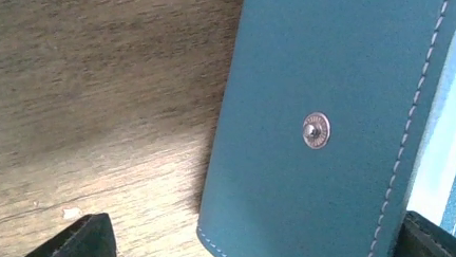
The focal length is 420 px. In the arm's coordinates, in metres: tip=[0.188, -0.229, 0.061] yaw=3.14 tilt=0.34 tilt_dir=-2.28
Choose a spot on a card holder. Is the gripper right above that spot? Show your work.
Card holder: at (328, 93)
Spot straight below the gripper: (226, 183)
Error right in the picture ≈ 0.020 m
Error up in the picture ≈ 0.031 m
Picture right, in the arm's axes = (cos(yaw), sin(yaw)) = (cos(3.14), sin(3.14)) = (-1.000, 0.002)
Picture up, in the arm's axes = (-sin(yaw), cos(yaw)) = (-0.002, -1.000)
Move = error right × picture right + error up × picture up = 0.020 × (-1.000, 0.002) + 0.031 × (-0.002, -1.000) = (-0.020, -0.031) m
New position = tip + move = (0.188, -0.229) + (-0.020, -0.031) = (0.168, -0.260) m
Length of the move = √((-0.020)² + (-0.031)²) = 0.037 m
Lined up (within 0.02 m)? 0.037 ≥ 0.02, so no
